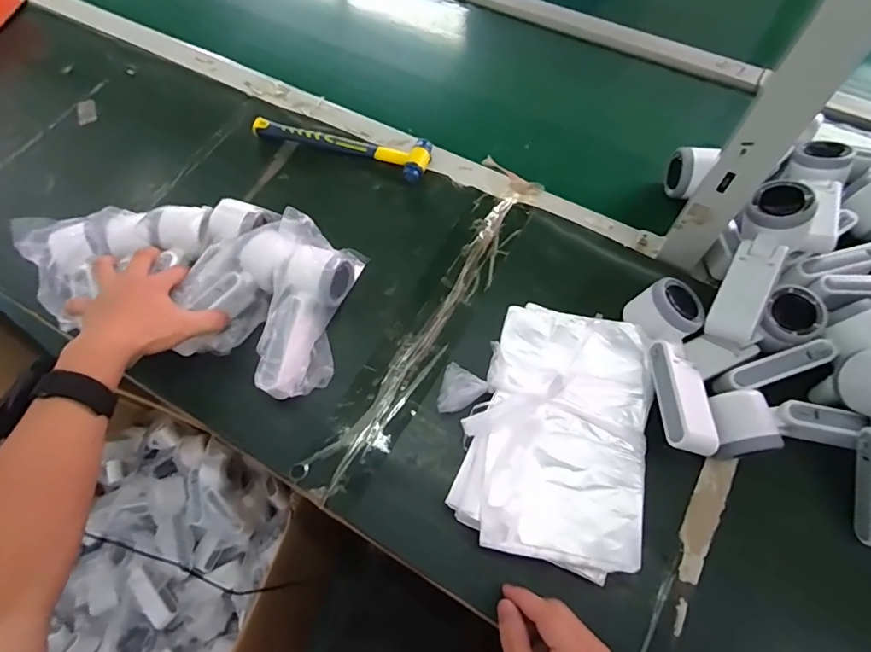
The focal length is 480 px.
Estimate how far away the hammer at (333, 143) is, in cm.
63.9
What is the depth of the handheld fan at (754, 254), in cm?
47.0
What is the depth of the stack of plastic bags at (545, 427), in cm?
45.5
